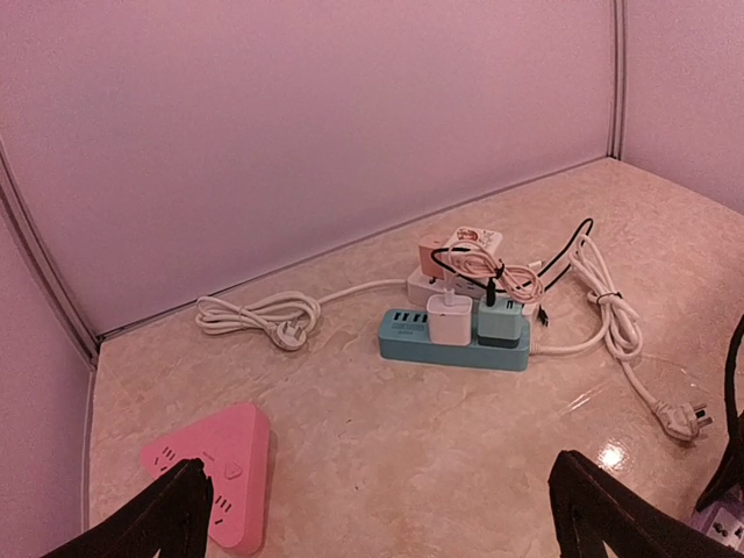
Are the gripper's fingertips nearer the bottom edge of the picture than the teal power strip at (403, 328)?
yes
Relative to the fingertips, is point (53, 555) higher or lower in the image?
lower
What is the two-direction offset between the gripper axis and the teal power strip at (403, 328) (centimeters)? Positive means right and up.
3.2, -14.7
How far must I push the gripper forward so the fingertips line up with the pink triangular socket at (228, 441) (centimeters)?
16.5
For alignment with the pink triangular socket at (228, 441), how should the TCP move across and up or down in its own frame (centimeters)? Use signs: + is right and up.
-12.5, -17.9
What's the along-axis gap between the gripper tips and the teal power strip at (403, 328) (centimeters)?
30.0
